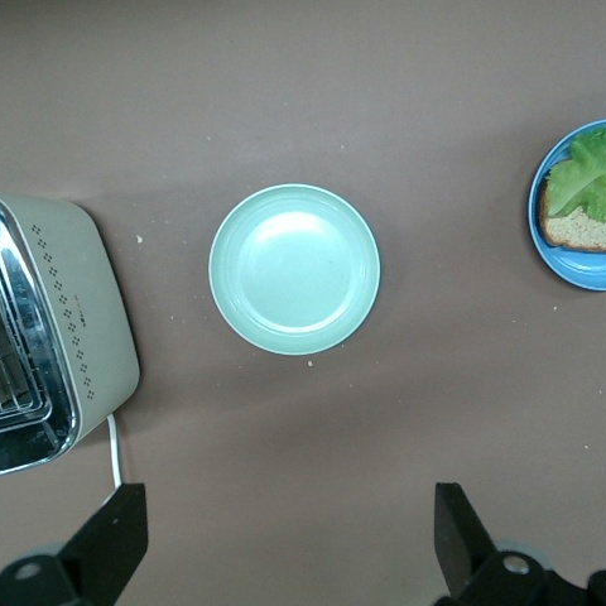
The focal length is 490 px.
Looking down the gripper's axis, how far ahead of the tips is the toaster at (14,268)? 24.8 cm or so.
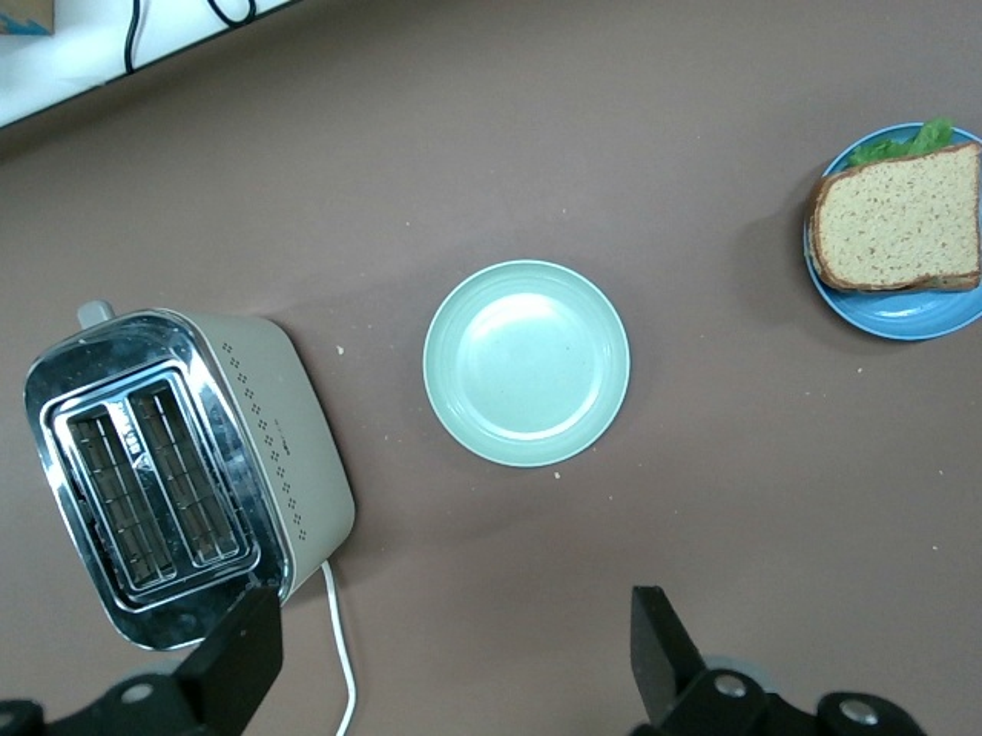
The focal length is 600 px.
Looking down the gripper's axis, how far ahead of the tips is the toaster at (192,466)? 27.5 cm or so.
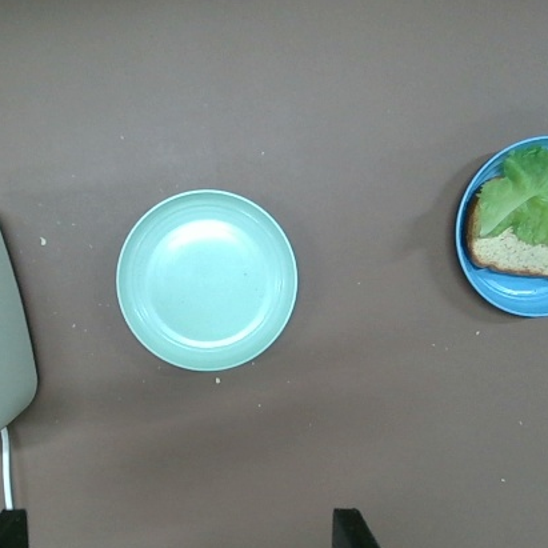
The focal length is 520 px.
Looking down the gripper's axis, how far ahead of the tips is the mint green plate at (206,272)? 42.6 cm or so.
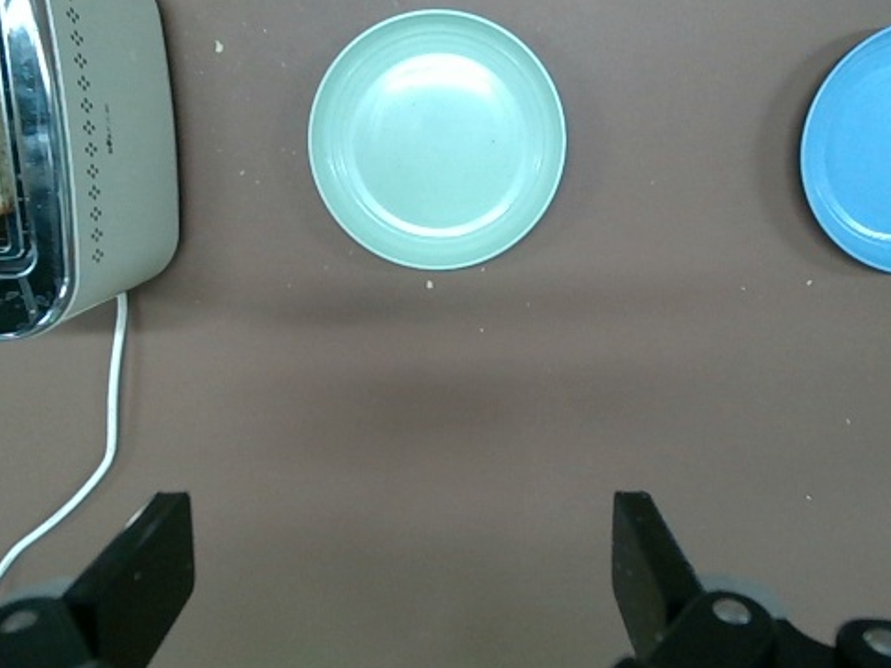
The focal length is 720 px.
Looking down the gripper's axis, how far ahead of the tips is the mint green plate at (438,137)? 41.2 cm or so.
